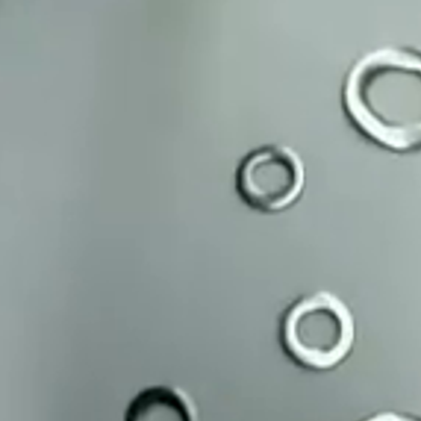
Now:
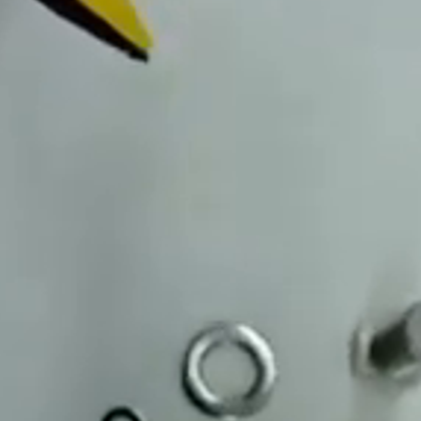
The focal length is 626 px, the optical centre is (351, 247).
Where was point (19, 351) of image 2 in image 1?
[114, 128]
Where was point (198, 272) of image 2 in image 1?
[344, 22]
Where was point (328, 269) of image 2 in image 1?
out of view
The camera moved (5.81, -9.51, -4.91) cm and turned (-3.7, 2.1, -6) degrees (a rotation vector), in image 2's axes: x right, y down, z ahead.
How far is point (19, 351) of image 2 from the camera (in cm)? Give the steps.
Match in image 1: (114, 128)
Lens distortion: too large to triangulate
Depth by eye ≈ 21.9 cm
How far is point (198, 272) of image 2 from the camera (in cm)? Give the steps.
Match in image 1: (344, 22)
Lens distortion: too large to triangulate
Depth by eye ≈ 23.7 cm
